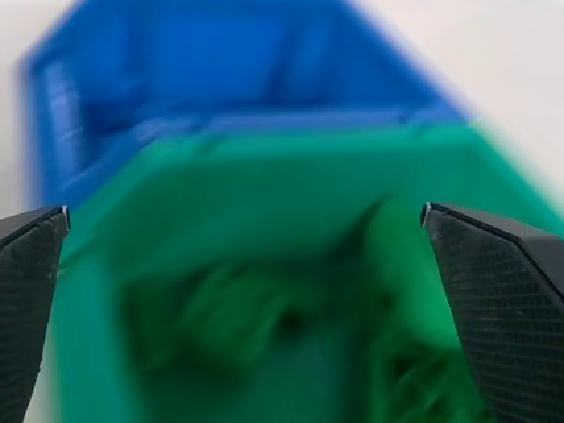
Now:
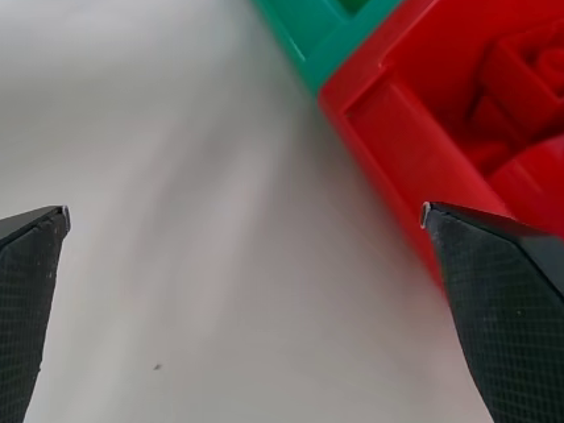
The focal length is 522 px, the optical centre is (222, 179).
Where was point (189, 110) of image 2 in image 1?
out of view
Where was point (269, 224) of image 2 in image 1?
out of view
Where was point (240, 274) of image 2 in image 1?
out of view
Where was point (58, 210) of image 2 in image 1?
on the gripper
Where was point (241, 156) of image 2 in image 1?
out of view
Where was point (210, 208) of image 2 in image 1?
out of view
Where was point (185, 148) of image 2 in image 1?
out of view
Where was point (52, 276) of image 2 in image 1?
on the gripper
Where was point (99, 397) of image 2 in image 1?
out of view
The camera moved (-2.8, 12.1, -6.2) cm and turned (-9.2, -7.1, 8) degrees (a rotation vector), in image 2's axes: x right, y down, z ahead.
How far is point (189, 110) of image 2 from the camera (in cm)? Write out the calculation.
Same point in image 1: out of view, so can't triangulate
Depth by eye: about 22.8 cm
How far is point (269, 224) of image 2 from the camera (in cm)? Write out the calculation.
Same point in image 1: out of view, so can't triangulate
Depth by eye: about 19.4 cm
